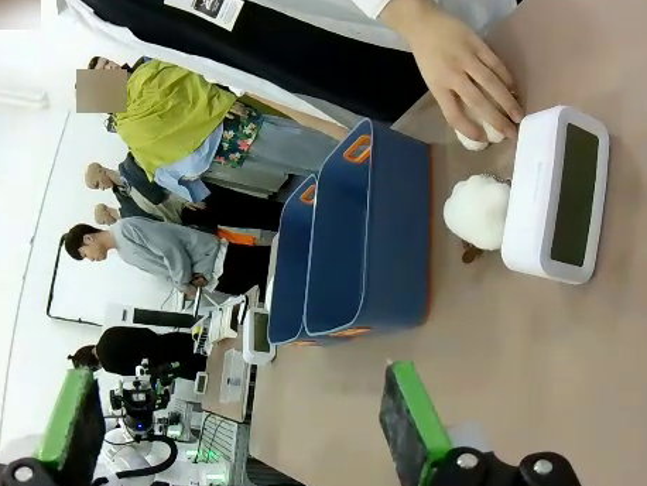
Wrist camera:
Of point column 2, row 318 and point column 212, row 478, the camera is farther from point column 2, row 318.
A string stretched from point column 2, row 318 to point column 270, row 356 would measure 378 cm.
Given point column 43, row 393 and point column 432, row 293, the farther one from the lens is point column 43, row 393.
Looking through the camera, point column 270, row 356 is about 123 cm away.
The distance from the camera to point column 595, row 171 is 38 cm.
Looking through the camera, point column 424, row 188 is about 67 cm away.
